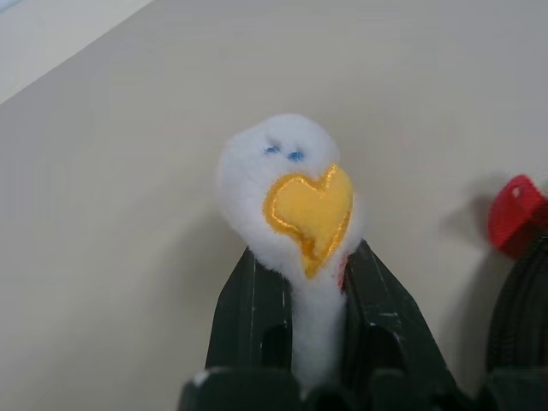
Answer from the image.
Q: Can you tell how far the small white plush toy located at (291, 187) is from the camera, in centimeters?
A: 7.6 centimeters
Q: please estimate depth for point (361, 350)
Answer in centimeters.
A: 6.4 centimeters
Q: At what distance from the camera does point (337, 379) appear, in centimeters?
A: 7.2 centimeters
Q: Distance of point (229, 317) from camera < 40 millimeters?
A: No
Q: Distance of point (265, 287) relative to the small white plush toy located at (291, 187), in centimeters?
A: 2.3 centimeters
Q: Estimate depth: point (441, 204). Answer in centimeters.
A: 14.0 centimeters
